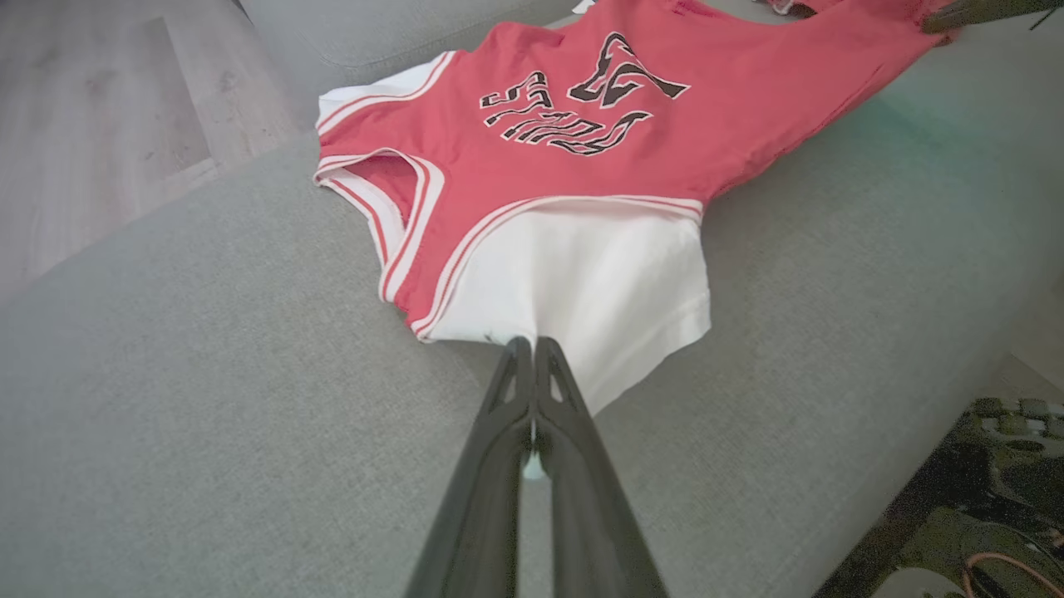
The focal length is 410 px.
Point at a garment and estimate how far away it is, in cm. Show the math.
Position in the image: (534, 159)
Edge pixels: (380, 283), (885, 84)
Apparent span = sqrt((885 - 380)**2 + (283 - 84)**2) = 543 px
True span ~ 33.9 cm
Depth = focal length * true span / apparent span = 410 * 33.9 / 543 = 25.6 cm
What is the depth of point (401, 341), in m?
0.23
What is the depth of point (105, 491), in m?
0.21
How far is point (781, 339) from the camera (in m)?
0.23
